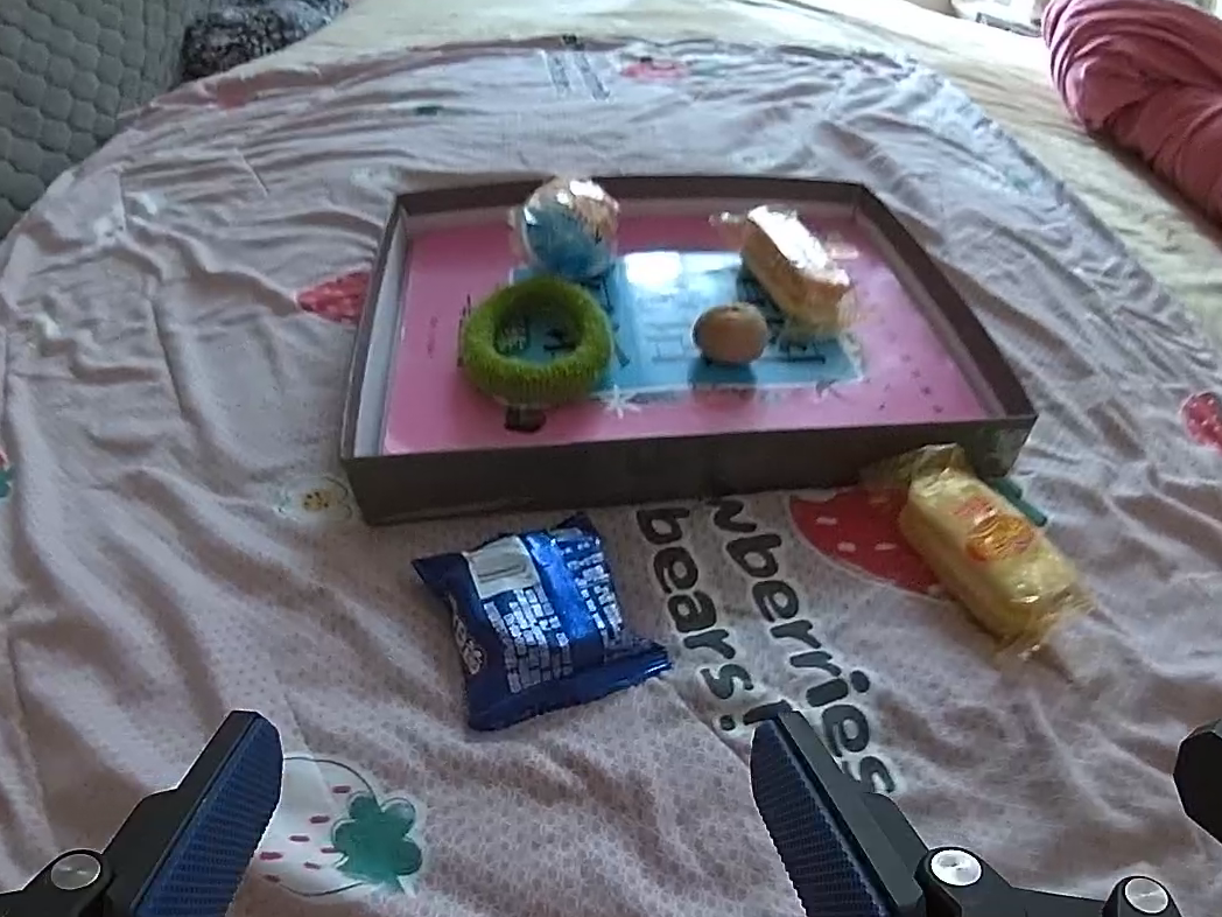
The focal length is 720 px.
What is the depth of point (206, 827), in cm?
8.5
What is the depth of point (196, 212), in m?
0.481
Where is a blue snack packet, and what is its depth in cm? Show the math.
Location: (541, 622)
Edges: (513, 535), (574, 706)
Size in pixels = sqrt((574 - 513)^2 + (706 - 535)^2) = 182 px
True size ≈ 6.3 cm
Distance from the camera = focal length * true size / size in pixels = 720 * 6.3 / 182 = 24.9 cm
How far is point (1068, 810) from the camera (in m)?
0.172
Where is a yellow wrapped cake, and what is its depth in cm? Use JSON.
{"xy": [990, 560], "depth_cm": 22.0}
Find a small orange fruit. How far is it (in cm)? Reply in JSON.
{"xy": [730, 333], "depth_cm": 30.9}
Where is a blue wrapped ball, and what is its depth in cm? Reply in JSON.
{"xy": [567, 228], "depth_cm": 34.3}
